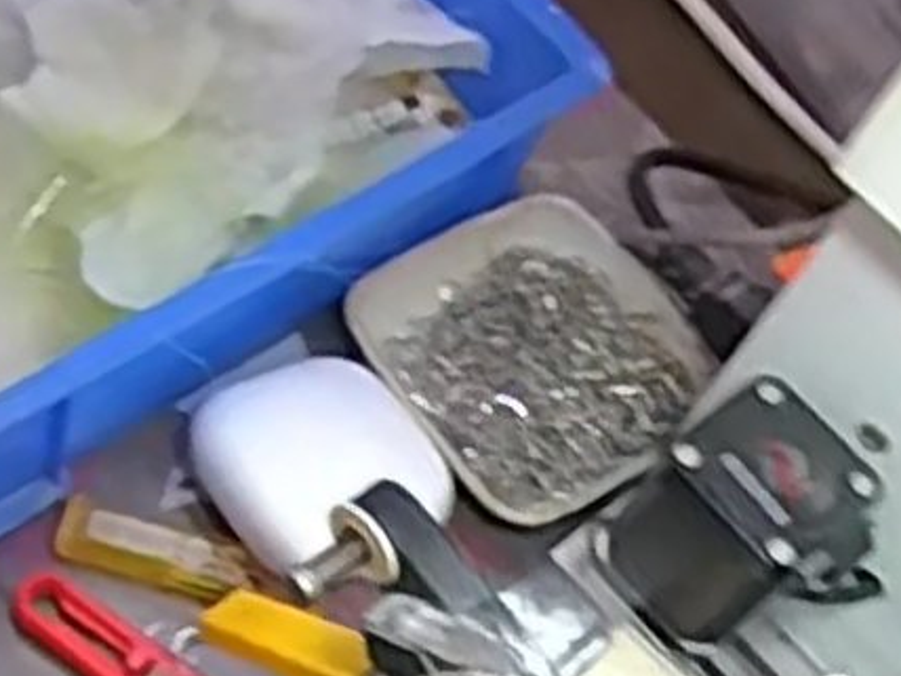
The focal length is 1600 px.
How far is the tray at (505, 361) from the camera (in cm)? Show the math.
Edges: (442, 232), (630, 483)
Real size ≈ 9.9 cm
Size in the image = √((630 - 442)² + (483 - 232)²) = 314 px
Distance = focal length × real size / size in the image = 1600 × 9.9 / 314 = 50.4 cm
